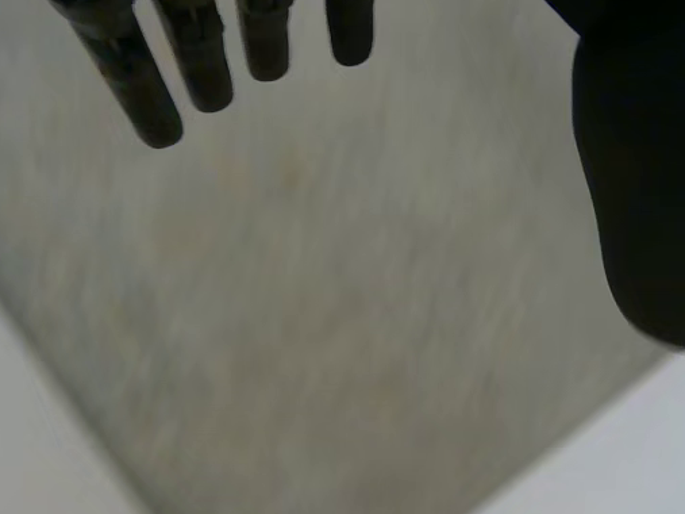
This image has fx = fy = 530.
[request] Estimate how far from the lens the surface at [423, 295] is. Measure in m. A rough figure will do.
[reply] around 0.57 meters
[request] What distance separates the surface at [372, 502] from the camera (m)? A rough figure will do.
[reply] around 0.55 meters
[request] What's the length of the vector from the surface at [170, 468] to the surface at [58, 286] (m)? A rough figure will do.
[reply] around 0.22 meters
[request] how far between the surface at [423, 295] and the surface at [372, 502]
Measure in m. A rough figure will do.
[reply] around 0.22 meters
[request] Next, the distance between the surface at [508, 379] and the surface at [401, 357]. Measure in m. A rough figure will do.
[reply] around 0.12 meters
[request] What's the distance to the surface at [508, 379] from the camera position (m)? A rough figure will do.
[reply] around 0.57 meters
